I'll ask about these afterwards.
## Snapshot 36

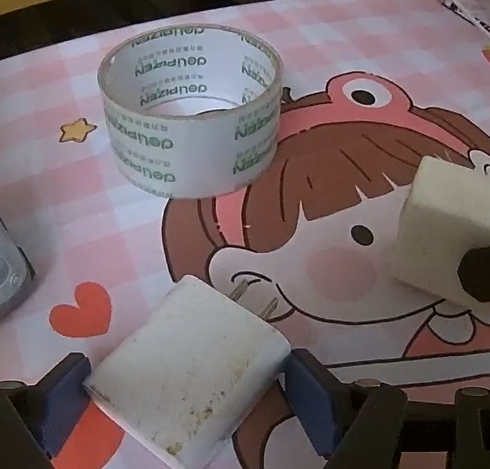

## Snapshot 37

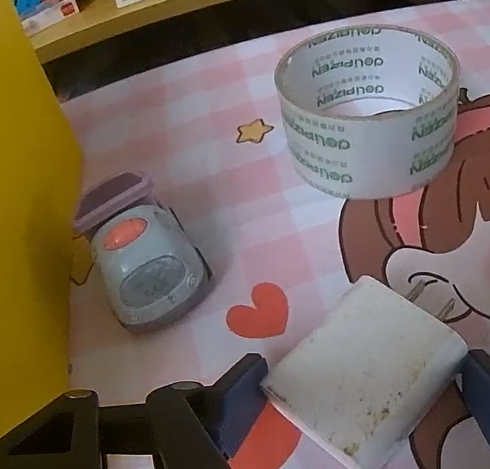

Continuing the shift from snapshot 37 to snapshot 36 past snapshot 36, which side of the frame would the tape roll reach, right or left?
left
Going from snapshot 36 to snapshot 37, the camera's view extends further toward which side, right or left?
left
